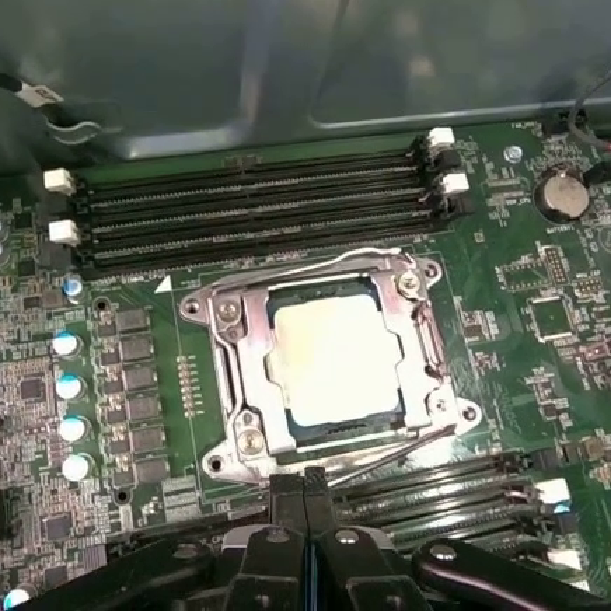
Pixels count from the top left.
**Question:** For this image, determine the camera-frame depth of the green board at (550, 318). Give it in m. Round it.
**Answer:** Close to 0.22 m.

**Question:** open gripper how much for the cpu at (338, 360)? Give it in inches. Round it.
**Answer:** It measures about 2 in.

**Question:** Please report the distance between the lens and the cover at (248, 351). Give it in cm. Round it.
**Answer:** 20 cm from the camera.

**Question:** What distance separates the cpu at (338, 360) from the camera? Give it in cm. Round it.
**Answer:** About 20 cm from the camera.

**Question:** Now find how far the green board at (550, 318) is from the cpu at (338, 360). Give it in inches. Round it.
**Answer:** About 4 in apart.

